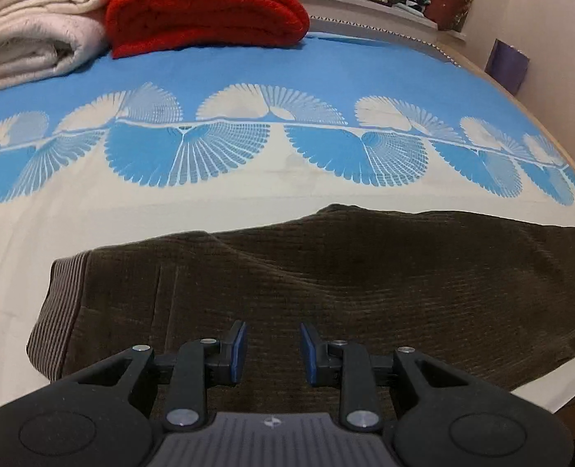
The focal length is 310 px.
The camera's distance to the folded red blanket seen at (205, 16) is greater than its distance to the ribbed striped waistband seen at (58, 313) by forty-five centimetres.
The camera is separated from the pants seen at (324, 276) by thirty centimetres.
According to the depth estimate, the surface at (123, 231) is thirty-three centimetres from the camera.
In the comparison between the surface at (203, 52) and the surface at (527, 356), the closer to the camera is the surface at (527, 356).
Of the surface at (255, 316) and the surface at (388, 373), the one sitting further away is the surface at (255, 316).
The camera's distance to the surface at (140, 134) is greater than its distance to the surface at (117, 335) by twenty-three centimetres.
